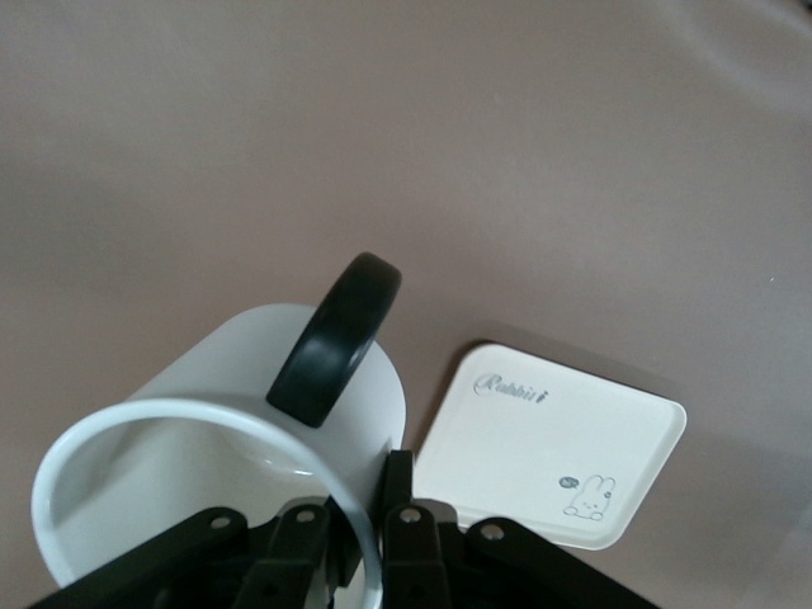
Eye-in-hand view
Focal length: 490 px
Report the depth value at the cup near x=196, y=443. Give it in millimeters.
195 mm

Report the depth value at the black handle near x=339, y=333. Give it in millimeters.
116 mm

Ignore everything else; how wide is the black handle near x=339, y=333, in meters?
0.015 m

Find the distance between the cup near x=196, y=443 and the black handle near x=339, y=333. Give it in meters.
0.114 m

